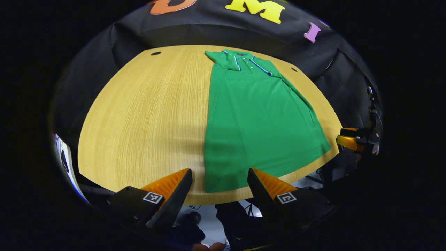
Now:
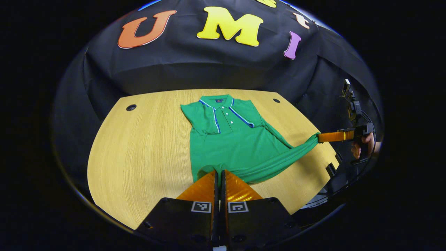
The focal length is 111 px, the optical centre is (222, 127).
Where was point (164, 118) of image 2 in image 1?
[189, 58]
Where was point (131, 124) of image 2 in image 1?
[155, 62]
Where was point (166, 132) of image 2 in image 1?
[189, 65]
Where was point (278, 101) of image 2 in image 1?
[296, 71]
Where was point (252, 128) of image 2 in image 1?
[270, 76]
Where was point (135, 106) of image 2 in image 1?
[160, 52]
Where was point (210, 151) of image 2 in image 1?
[230, 79]
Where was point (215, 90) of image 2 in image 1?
[237, 49]
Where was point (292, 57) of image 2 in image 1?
[312, 40]
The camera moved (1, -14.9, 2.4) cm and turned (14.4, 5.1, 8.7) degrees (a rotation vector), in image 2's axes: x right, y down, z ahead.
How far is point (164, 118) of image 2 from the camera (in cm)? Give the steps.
Match in image 1: (189, 58)
Lens distortion: too large to triangulate
Estimated depth ≈ 37.1 cm
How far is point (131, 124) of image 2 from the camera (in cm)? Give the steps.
Match in image 1: (155, 62)
Lens distortion: too large to triangulate
Estimated depth ≈ 31.1 cm
